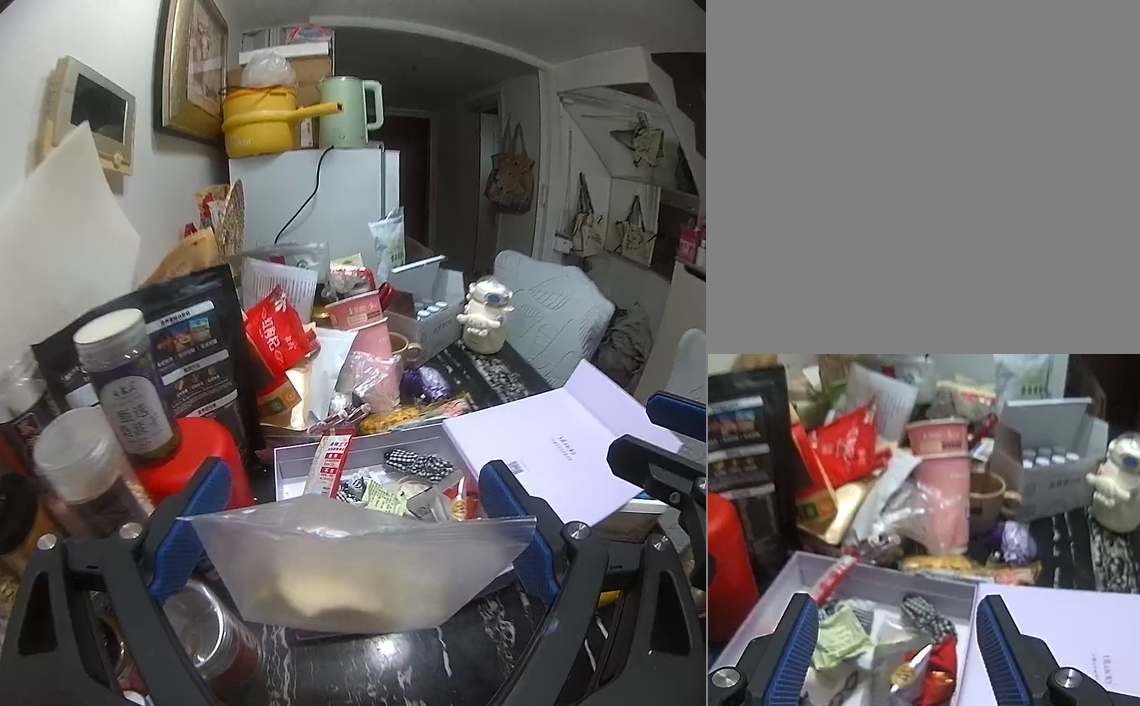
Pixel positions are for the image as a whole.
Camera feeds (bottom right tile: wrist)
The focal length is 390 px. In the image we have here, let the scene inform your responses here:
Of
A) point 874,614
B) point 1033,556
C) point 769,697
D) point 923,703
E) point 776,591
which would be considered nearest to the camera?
point 769,697

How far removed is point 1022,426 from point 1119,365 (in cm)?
344.8

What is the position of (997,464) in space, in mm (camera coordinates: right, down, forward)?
(120, -104, 610)

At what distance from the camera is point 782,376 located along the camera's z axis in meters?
0.385

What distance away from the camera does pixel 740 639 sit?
34.8 centimetres

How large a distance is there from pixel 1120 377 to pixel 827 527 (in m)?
3.779

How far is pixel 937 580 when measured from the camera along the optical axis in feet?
1.419

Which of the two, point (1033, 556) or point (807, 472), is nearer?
point (807, 472)

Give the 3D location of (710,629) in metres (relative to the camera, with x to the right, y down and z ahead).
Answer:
(-0.237, 0.116, 0.374)

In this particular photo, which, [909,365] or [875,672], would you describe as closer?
[875,672]

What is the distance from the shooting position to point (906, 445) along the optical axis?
1.921 ft

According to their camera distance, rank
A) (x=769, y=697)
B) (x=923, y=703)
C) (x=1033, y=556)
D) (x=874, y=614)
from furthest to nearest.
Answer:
1. (x=1033, y=556)
2. (x=874, y=614)
3. (x=923, y=703)
4. (x=769, y=697)

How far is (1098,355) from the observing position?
10.616 ft

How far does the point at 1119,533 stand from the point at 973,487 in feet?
0.910

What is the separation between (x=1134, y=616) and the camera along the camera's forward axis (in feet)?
1.192

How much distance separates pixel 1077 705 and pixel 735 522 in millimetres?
369

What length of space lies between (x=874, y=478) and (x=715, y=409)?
0.235 metres

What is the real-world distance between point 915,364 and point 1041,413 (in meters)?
0.225

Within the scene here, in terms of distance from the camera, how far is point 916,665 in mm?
310

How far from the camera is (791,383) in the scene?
0.717 metres

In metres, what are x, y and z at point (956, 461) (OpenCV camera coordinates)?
(0.043, -0.088, 0.492)

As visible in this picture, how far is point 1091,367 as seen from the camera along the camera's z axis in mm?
3334
